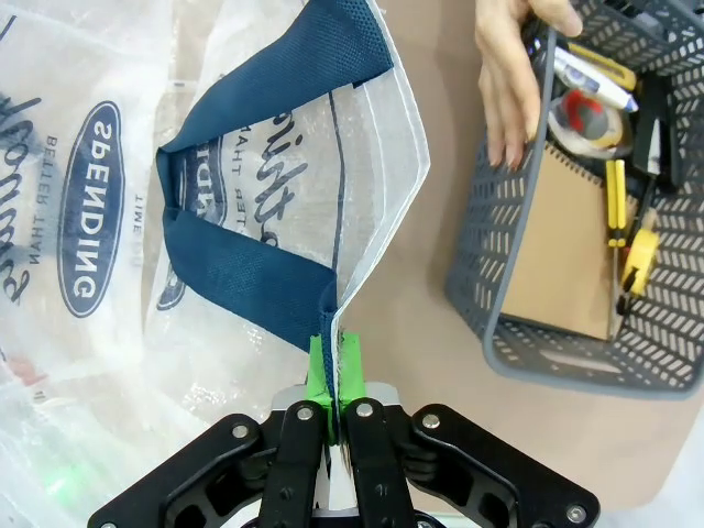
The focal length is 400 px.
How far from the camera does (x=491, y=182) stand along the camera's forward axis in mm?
288

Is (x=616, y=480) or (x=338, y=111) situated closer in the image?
(x=338, y=111)

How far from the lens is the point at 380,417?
98mm

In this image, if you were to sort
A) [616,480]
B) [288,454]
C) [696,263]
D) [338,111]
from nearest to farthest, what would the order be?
[288,454], [338,111], [696,263], [616,480]

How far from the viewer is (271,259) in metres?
0.17

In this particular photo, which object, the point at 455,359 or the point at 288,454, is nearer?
the point at 288,454

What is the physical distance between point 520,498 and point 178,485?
0.07 metres

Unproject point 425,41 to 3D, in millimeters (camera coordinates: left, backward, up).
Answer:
(-68, -330, 218)

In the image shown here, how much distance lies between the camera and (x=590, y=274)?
357 mm

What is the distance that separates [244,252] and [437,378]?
25.3 centimetres

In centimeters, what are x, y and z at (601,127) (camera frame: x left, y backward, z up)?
(-23.6, -31.0, 13.8)

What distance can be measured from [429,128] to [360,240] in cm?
23.7

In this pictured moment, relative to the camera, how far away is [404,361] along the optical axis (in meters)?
0.36

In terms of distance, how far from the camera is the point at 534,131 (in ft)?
0.71

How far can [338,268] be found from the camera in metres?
0.15

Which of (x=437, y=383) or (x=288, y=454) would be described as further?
(x=437, y=383)

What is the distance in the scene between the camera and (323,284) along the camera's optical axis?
156 mm

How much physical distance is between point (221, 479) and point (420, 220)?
29.6 centimetres

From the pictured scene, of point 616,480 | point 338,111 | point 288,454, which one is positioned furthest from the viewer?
point 616,480

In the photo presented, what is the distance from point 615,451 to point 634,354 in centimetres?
17.7

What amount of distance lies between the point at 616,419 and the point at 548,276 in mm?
216

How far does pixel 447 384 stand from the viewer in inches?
14.50

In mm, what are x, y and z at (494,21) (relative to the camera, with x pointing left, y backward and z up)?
(-92, -211, 162)
